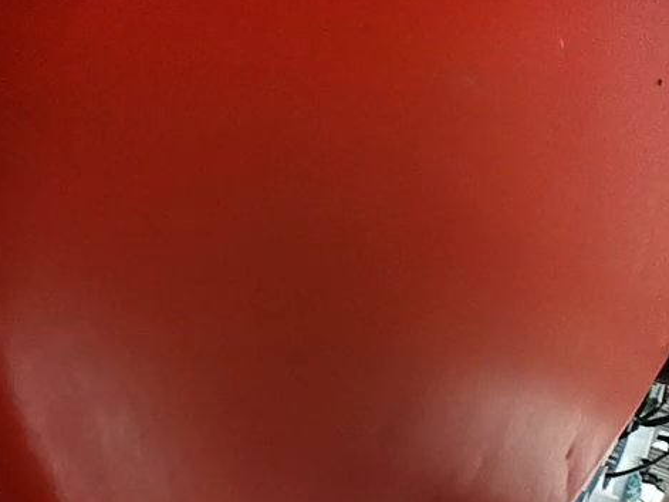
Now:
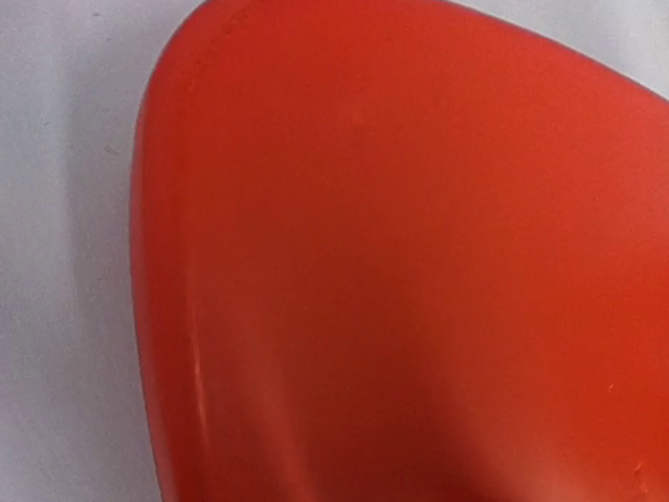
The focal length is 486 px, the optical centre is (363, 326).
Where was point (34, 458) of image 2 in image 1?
out of view
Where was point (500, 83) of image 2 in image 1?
out of view
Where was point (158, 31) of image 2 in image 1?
out of view
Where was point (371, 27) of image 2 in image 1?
out of view
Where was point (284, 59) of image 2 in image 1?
out of view
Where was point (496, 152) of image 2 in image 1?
out of view
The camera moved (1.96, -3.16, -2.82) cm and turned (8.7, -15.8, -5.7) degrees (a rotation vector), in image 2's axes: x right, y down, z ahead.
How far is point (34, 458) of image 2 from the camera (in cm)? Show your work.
Same point in image 1: out of view, so can't triangulate
Depth ≈ 9.4 cm
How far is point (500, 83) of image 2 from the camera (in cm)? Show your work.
Same point in image 1: out of view, so can't triangulate
Depth ≈ 8.1 cm
